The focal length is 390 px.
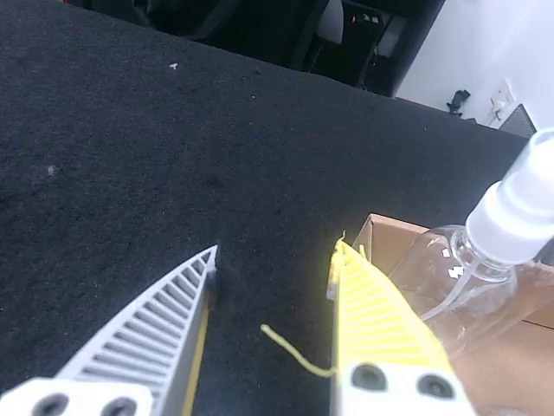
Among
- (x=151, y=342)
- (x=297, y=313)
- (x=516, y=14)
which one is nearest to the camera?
(x=151, y=342)

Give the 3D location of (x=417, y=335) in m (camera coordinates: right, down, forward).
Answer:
(0.036, 0.032, 0.093)

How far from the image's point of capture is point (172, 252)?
23.3 centimetres

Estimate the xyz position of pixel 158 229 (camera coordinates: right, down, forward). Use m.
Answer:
(-0.066, 0.017, 0.241)

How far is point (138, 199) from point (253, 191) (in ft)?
0.26

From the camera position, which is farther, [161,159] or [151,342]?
[161,159]

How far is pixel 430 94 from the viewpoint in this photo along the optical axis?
134.3cm

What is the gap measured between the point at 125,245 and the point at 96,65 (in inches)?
7.34

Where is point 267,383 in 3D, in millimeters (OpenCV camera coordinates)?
(1, 91, 196)

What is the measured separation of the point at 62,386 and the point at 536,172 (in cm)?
12.8

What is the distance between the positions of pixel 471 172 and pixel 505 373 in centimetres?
18.5

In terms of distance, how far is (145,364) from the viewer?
0.08 metres

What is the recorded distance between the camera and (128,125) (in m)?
0.29

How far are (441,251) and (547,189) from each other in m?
0.05

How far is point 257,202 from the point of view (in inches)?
10.77

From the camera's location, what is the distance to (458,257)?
0.15 m

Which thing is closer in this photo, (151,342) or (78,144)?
(151,342)

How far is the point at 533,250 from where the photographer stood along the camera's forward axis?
0.13 metres

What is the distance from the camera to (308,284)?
0.24 meters

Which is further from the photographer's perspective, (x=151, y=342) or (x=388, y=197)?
(x=388, y=197)

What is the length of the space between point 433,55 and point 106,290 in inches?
52.20

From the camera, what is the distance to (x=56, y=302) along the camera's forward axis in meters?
0.20

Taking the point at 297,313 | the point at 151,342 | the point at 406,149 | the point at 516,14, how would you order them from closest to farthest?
1. the point at 151,342
2. the point at 297,313
3. the point at 406,149
4. the point at 516,14
